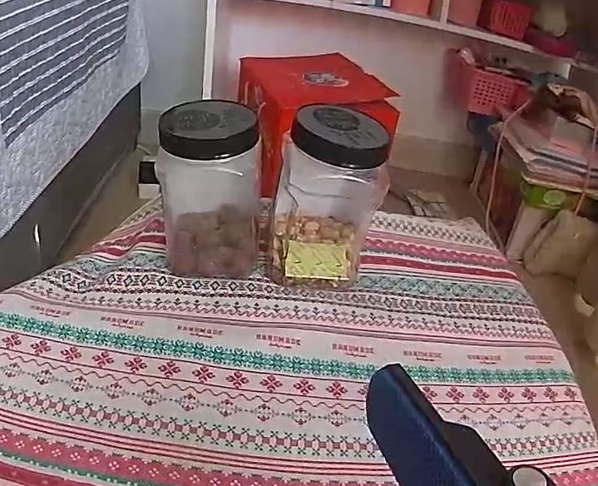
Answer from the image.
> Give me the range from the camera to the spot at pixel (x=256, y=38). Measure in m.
1.212 m
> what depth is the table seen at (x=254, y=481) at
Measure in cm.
34.2 cm
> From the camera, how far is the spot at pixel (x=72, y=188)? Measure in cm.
84.4 cm
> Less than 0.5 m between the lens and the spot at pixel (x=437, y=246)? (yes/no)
No
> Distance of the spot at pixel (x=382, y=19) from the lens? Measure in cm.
120.6 cm
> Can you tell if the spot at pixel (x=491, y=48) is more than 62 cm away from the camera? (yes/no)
Yes
